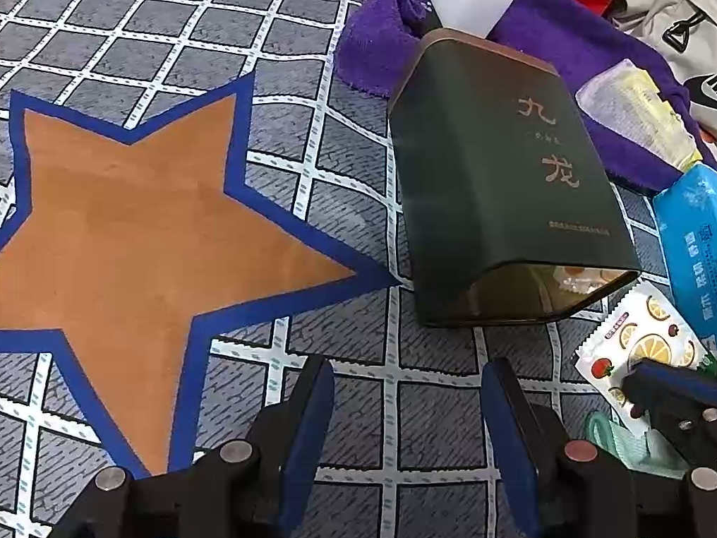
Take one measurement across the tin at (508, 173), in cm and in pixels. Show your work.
True size ≈ 9.0 cm
Edges: (398, 189), (600, 160)
Size in the image = √((600 - 398)² + (189 - 160)²) = 204 px
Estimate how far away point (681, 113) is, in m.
0.365
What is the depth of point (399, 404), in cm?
15.4
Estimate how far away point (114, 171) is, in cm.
14.4
